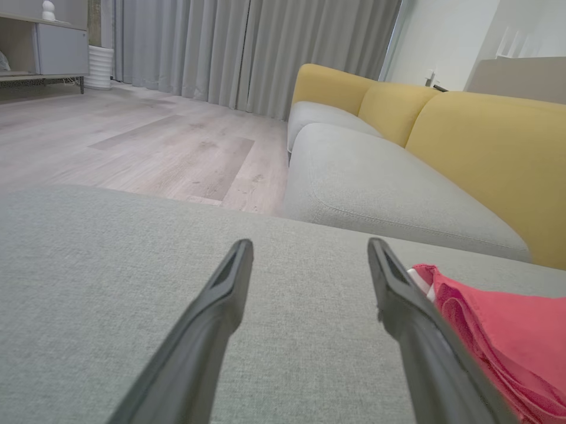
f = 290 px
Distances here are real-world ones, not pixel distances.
Distance from the spot at pixel 456,272 to the spot at pixel 105,350? Tell me briefly.
~35.5 cm

How far is the spot at pixel 139,360 from where the picture was taken? Tell me briefly.
Depth: 17.2 cm.

How far away does the spot at pixel 105,350 sit from the point where this was shot? Tell me briefly.
17.4 cm, roughly.

How far does the camera sit from the spot at pixel 388,52? Answer in a sentence.
That's 317.6 cm.

Of the spot at pixel 456,135 and the spot at pixel 456,272, which sits deeper in the scene? Answer in a sentence.
It's the spot at pixel 456,135.

Is the camera more than 4 cm away from the spot at pixel 396,280? Reply YES or NO.
YES

Depth to the spot at pixel 393,35, please. Tell me briefly.
About 309.0 cm from the camera.

